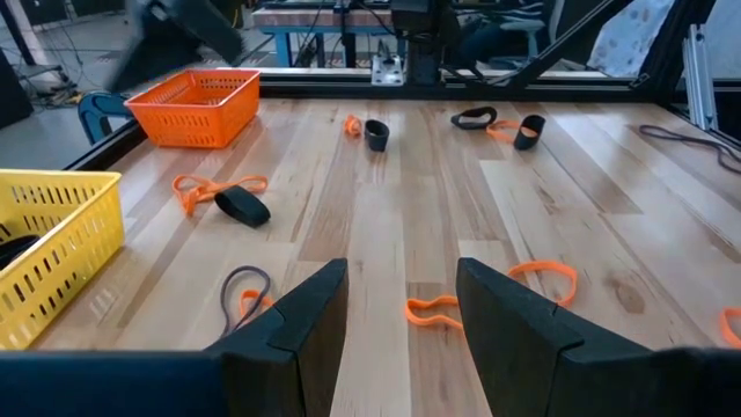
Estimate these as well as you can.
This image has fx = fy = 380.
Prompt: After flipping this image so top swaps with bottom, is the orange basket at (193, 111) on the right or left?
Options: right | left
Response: left

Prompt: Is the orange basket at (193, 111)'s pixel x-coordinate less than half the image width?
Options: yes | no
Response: yes

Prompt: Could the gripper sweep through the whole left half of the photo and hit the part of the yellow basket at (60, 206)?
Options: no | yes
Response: yes

